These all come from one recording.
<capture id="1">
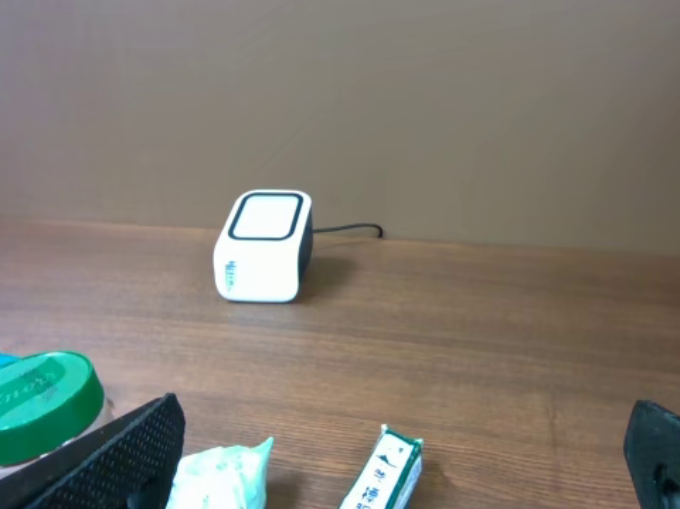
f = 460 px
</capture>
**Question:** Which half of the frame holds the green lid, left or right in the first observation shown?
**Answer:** Left

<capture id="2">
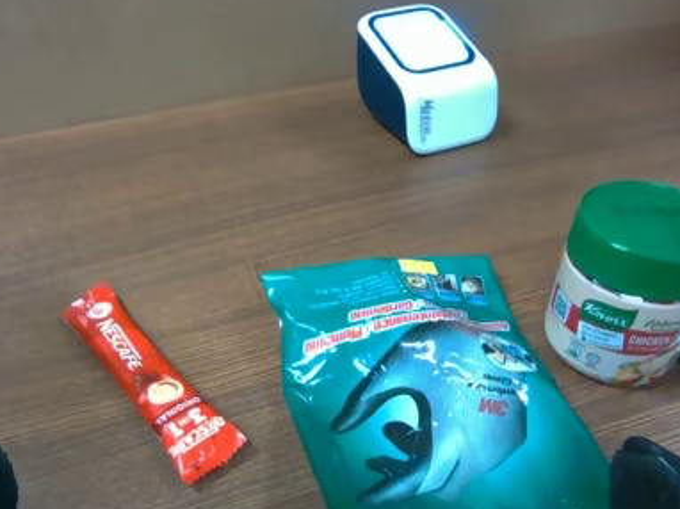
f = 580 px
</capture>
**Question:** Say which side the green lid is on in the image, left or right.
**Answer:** Right

